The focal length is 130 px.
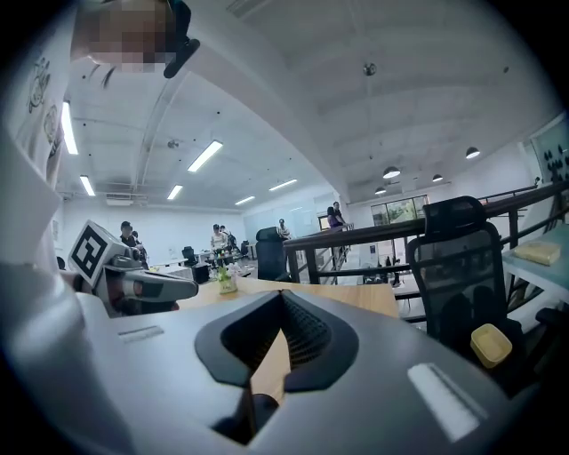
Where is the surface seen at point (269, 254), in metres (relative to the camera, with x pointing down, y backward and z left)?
(0.385, -1.684, 0.186)

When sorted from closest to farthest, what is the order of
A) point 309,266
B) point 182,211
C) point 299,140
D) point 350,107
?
point 309,266, point 299,140, point 350,107, point 182,211

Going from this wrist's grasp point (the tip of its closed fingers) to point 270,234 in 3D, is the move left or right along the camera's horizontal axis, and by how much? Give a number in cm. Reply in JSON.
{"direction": "left", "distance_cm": 16.8}

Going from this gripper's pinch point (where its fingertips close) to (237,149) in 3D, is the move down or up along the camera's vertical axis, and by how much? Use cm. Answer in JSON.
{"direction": "up", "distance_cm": 211.9}

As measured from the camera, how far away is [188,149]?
271.1 centimetres

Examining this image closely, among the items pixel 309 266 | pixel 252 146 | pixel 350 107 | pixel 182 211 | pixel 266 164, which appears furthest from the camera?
pixel 182 211

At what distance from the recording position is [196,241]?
16.595 ft

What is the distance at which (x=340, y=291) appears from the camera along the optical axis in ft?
1.856

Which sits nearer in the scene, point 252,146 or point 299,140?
point 299,140

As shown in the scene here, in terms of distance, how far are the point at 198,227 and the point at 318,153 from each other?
5.528 meters

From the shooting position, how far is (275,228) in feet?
5.534

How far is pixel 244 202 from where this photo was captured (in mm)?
6395

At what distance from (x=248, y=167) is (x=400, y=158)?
211.25 inches

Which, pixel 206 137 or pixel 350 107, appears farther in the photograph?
pixel 206 137

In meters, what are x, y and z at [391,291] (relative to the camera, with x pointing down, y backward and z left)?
(0.279, -0.438, -0.451)

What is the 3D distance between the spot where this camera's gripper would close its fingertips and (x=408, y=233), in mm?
745

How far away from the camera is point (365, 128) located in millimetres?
2720

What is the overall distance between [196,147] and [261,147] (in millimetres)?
1732

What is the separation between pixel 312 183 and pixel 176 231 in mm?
5817

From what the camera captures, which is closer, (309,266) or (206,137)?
(309,266)

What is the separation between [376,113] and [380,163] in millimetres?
2301

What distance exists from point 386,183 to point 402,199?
1.069m

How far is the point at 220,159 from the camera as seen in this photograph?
3.480 meters

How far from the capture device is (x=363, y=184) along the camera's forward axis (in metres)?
5.391

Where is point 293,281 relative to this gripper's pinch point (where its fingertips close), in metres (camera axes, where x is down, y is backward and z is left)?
(0.345, -0.788, -0.074)

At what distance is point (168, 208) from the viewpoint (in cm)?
434.9

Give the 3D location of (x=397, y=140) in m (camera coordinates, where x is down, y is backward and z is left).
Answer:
(-2.488, -2.850, -3.362)
